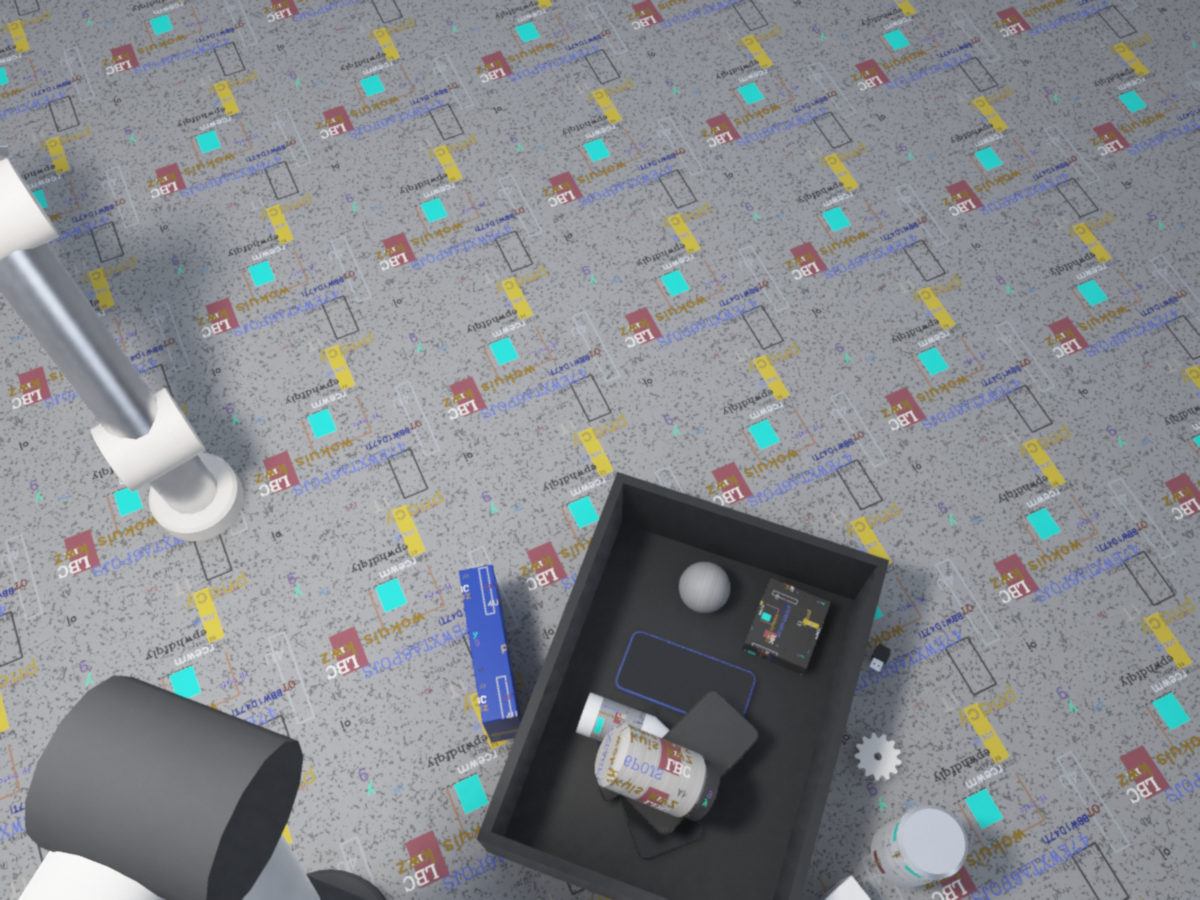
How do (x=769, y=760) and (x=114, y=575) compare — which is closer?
(x=769, y=760)

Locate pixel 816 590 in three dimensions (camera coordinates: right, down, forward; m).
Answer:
(0.246, 0.160, 1.276)

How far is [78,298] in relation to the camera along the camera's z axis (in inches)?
41.27

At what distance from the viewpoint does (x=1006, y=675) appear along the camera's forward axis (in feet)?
4.060

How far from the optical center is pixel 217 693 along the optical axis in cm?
122.9

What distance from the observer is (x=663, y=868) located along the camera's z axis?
3.771 ft

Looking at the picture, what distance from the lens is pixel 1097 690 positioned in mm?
1230

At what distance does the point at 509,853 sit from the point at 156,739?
1.740 feet

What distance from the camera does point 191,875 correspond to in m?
0.590

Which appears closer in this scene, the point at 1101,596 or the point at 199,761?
the point at 199,761

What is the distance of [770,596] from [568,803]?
1.022ft

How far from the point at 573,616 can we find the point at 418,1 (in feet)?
3.329

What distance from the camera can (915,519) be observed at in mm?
1316

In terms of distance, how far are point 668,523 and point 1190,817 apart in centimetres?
62.5

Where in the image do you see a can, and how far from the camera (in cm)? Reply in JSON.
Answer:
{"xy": [919, 847], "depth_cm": 104.5}

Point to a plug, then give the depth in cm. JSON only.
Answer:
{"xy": [879, 657], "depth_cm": 123.7}

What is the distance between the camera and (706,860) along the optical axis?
3.782 ft

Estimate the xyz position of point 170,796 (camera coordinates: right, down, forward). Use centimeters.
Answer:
(-22.8, 18.4, 59.5)
